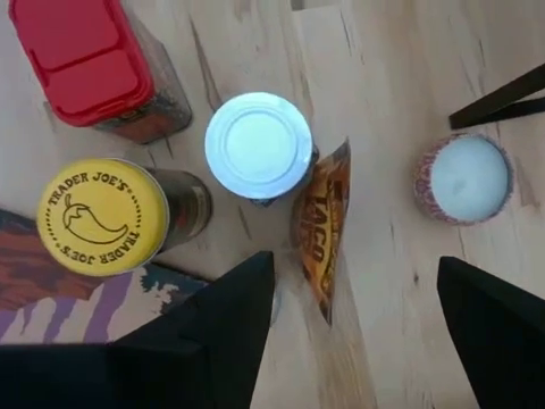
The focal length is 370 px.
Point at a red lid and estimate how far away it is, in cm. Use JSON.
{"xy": [76, 35], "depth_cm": 16.8}
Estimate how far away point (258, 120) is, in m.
0.152
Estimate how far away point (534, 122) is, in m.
0.275
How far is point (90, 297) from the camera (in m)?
0.245
